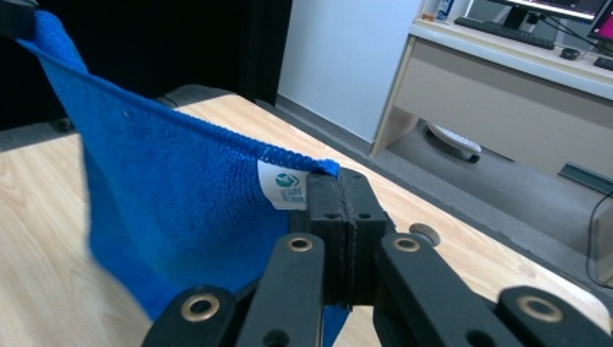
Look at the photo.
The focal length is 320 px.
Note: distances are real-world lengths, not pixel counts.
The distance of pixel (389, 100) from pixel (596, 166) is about 87 centimetres.
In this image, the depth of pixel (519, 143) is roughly 133 centimetres.
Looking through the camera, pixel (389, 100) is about 161 centimetres away.
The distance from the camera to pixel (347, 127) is 184 centimetres.
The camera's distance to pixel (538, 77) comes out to 119 centimetres.
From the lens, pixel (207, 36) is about 173 centimetres away.
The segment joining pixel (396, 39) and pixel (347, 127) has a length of 55 centimetres.
